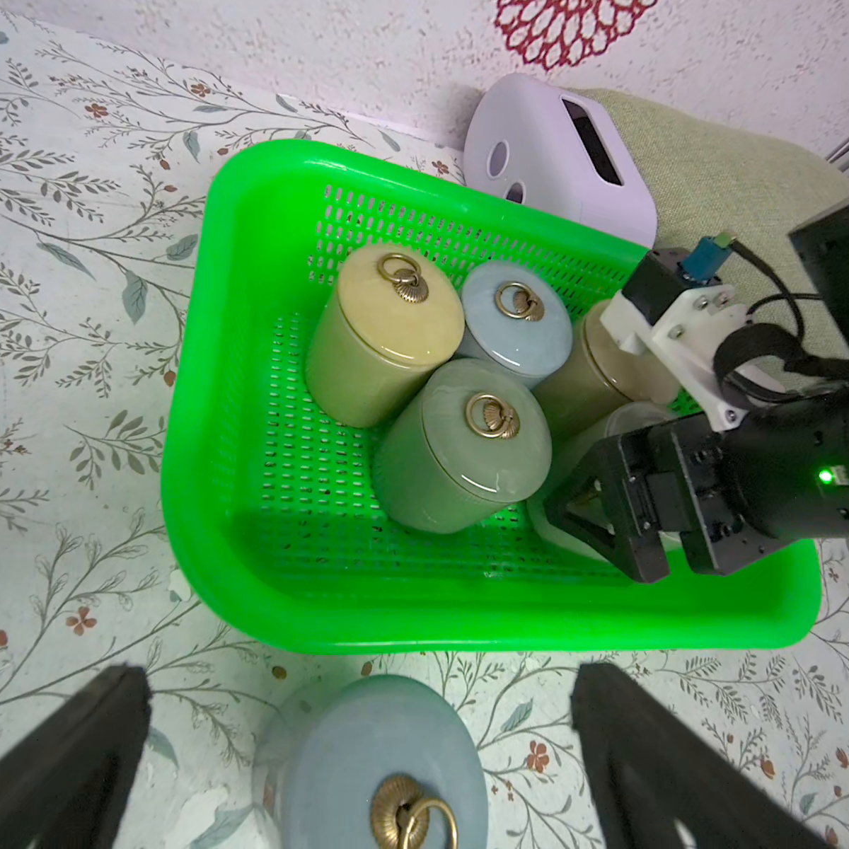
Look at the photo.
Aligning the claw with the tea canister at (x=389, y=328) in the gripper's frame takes 0.8 centimetres to the right and 1.5 centimetres up.
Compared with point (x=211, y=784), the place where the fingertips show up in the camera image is higher.
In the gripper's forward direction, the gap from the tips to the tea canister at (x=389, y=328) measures 18.4 centimetres.
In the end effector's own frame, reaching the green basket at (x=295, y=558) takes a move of 4.5 centimetres to the left, 10.2 centimetres down and 14.8 centimetres forward.
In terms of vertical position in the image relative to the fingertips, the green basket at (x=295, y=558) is further up.
